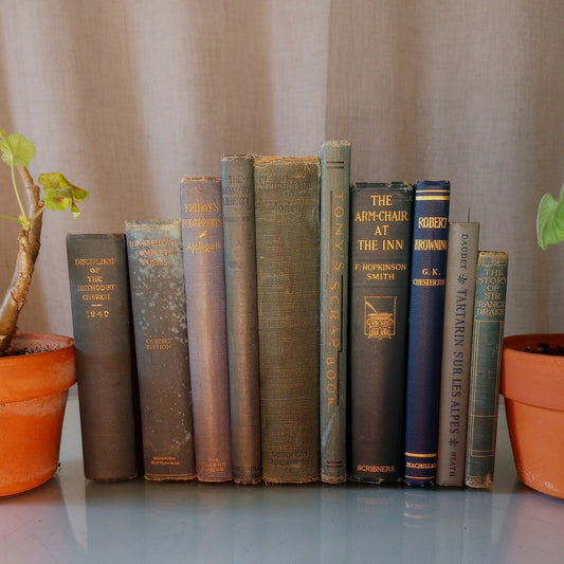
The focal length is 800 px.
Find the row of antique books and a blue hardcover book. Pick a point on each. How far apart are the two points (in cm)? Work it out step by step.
Row of antique books: at (289, 331), depth: about 50.3 cm
Blue hardcover book: at (425, 330), depth: about 49.7 cm
Gap across the image: about 8.5 cm
Depth gap = 50.3 - 49.7 = 0.6 cm
Straight-line distance = sqrt(gap across the image^2 + depth gap^2) = sqrt(8.5^2 + 0.6^2) = 8.5 cm
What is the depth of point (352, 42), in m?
0.609
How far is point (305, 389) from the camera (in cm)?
51.0
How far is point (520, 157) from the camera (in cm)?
62.1
